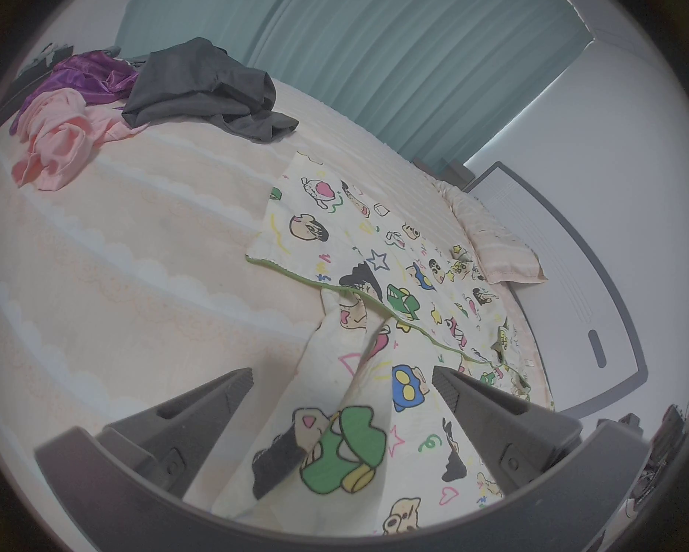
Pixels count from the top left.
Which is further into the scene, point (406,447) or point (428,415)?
point (428,415)
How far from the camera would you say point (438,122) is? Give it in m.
1.113
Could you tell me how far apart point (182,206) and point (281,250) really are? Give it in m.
0.091
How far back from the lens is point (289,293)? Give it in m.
0.136
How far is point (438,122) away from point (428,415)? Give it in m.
1.720
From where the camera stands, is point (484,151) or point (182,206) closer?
point (182,206)
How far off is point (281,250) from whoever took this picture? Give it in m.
0.142
